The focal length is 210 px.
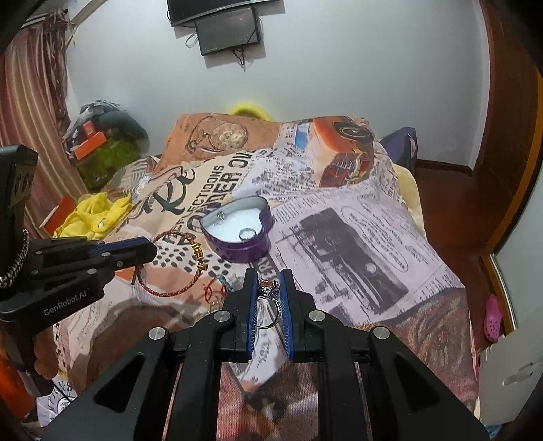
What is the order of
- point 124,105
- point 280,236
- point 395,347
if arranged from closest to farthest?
point 395,347 < point 280,236 < point 124,105

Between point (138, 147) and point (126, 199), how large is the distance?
1299 mm

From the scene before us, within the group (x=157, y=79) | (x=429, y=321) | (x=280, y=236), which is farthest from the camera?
(x=157, y=79)

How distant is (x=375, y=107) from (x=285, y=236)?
56.45 inches

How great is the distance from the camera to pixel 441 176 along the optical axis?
130.2 cm

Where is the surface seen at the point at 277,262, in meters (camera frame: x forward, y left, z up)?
(0.243, -0.016, -0.044)

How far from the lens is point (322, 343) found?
0.065m

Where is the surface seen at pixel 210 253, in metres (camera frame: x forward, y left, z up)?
(0.282, 0.075, -0.040)

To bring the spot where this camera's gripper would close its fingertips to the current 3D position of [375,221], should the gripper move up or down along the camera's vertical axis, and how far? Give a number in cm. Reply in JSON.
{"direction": "up", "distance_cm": 4.1}

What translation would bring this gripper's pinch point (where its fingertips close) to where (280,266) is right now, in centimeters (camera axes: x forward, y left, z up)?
(10.7, -1.7, -1.2)

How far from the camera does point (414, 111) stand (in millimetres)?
1090

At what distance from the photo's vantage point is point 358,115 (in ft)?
4.049

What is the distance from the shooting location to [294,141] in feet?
2.223

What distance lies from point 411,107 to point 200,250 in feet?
5.500

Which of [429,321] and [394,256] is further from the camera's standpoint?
[394,256]

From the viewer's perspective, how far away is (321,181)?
0.393m

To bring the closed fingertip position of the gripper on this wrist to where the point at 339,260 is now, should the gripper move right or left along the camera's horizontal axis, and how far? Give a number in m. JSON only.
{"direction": "right", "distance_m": 0.084}

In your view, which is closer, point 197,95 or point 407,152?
point 407,152

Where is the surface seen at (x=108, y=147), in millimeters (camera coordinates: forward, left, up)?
(1219, 1217, 598)

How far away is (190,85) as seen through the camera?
1.214m

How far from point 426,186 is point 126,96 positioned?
8.378 feet

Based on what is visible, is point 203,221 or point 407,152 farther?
point 407,152

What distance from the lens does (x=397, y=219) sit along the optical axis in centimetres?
26.6

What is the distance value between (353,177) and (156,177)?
576 millimetres

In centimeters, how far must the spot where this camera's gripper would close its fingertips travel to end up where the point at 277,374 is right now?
9.0

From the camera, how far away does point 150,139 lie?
153.6 centimetres

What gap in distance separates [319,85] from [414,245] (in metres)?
1.330
